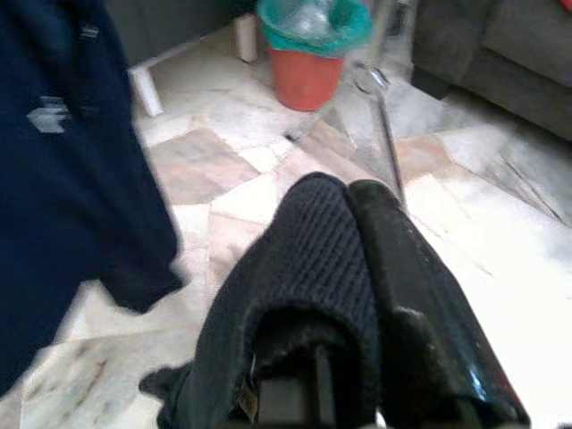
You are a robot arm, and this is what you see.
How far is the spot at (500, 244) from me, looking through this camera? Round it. That's 85 cm.
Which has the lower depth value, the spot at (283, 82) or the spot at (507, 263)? Going with the spot at (507, 263).
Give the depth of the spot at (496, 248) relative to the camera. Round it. The depth is 85 cm.
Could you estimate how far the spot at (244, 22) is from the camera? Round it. Somewhere near 109 cm.
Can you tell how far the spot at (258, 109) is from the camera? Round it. About 108 cm.
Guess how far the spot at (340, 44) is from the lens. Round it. The spot at (340, 44) sits about 86 cm away.
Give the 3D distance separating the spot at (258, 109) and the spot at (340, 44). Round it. Best guess: 32 cm.
